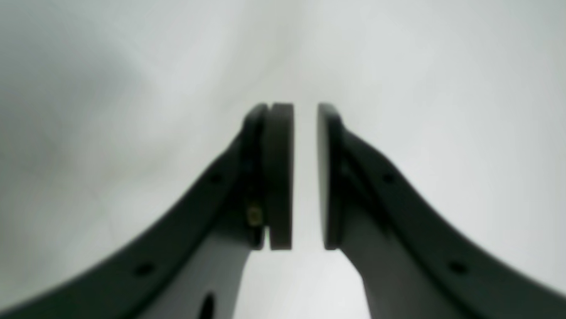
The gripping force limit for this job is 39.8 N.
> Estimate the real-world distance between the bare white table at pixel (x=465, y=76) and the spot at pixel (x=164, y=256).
around 32.4 cm
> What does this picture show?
A blurry view of two dark gripper fingers, slightly apart, in front of a plain, pale surface with no other objects in view.
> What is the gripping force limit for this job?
39.8 N
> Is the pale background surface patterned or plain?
Plain
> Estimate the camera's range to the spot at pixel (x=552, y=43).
around 34.3 cm
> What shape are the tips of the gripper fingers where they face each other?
Flat and straight-edged
